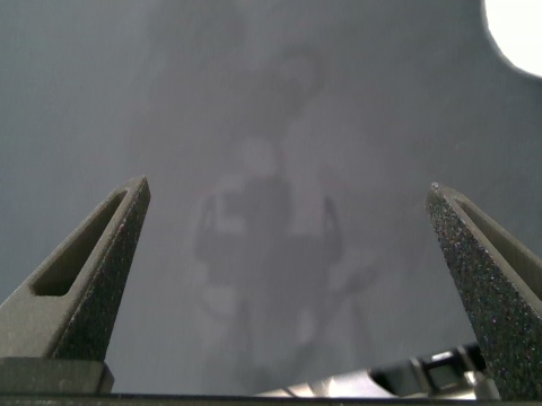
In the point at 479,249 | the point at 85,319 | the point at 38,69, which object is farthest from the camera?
the point at 38,69

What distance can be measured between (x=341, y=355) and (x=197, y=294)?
0.150 metres

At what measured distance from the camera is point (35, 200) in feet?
1.068

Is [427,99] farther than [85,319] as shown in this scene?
Yes

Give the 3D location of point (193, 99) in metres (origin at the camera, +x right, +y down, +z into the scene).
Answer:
(-0.069, -0.092, 0.323)

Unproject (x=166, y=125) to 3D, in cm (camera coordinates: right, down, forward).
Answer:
(-9.4, -6.9, 32.5)

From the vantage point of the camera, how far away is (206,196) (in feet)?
1.094

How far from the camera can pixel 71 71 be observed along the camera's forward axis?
0.315 m

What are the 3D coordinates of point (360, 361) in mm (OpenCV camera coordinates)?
(86, 152, 354)

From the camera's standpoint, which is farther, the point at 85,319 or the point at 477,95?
the point at 477,95

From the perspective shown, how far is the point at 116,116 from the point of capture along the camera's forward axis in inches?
12.66

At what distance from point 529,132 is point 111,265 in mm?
377

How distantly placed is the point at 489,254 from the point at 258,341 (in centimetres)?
29.1

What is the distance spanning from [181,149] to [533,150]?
32.0 centimetres

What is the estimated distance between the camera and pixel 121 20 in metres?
0.313

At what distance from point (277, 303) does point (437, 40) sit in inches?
10.98

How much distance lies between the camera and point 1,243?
329mm

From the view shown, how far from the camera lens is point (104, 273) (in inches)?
3.35

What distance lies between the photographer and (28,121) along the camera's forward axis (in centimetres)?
31.8

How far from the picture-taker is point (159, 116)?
1.062 ft

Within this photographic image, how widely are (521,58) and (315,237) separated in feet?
0.784

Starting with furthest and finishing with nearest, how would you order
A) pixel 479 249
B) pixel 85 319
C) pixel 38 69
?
1. pixel 38 69
2. pixel 479 249
3. pixel 85 319
